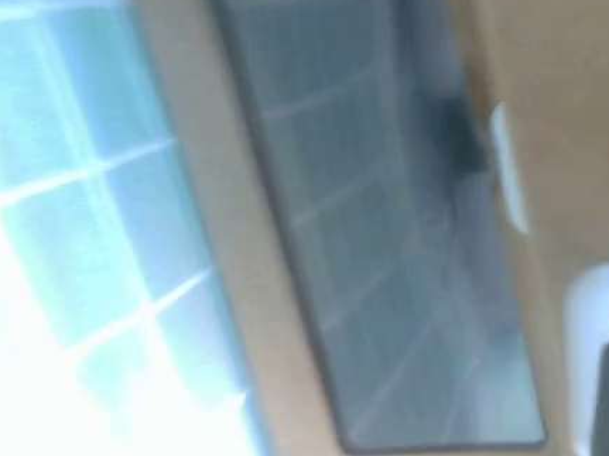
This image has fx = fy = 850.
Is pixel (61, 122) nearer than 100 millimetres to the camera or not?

no

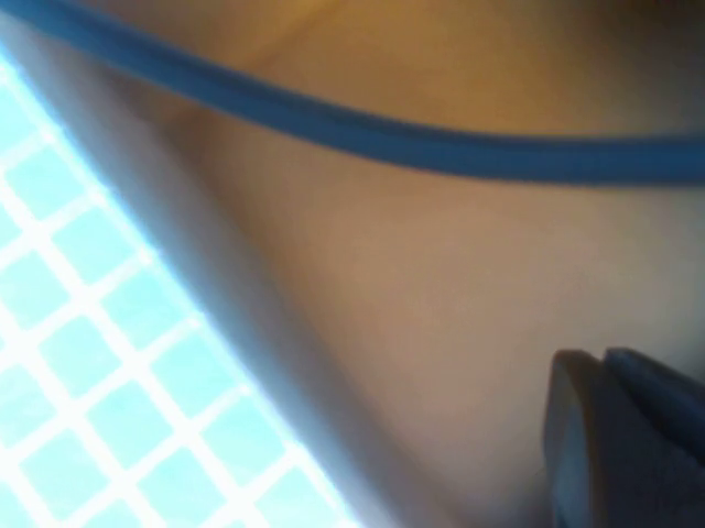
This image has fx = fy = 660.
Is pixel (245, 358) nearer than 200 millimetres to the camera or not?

no

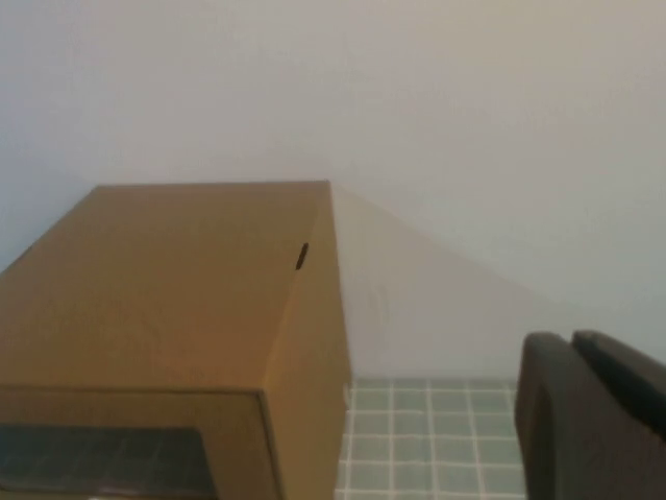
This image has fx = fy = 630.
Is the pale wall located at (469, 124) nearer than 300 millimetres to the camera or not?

no

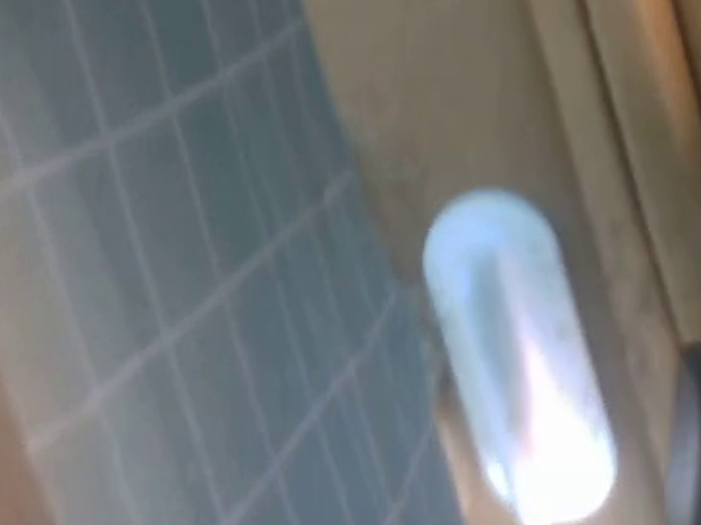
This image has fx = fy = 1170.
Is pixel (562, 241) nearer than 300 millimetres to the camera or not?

yes

